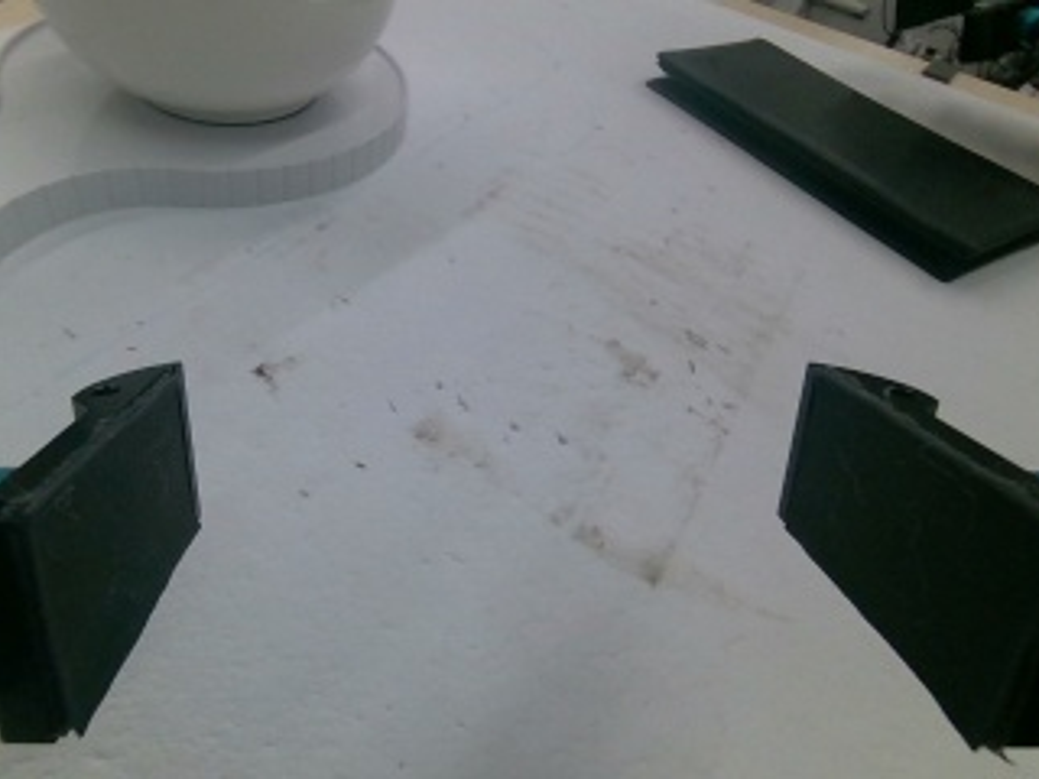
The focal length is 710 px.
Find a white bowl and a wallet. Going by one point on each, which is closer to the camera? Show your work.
White bowl: at (225, 60), depth: about 23.0 cm
Wallet: at (949, 206), depth: about 30.6 cm
Depths: 23.0 < 30.6
Answer: white bowl
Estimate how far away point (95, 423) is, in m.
0.084
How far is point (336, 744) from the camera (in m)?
0.140
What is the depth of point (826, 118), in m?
0.351
